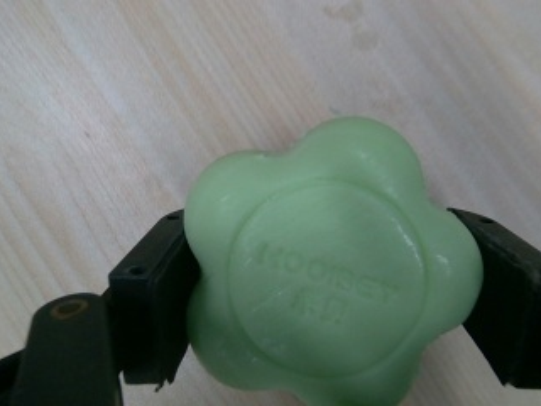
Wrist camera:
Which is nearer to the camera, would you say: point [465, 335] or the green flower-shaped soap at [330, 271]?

The green flower-shaped soap at [330, 271].

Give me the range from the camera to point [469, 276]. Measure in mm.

65 mm.

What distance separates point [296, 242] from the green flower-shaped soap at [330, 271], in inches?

0.3 in.

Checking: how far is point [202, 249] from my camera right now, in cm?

6.9 cm.

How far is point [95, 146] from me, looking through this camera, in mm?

121 mm.

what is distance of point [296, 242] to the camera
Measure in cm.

6.2 cm.

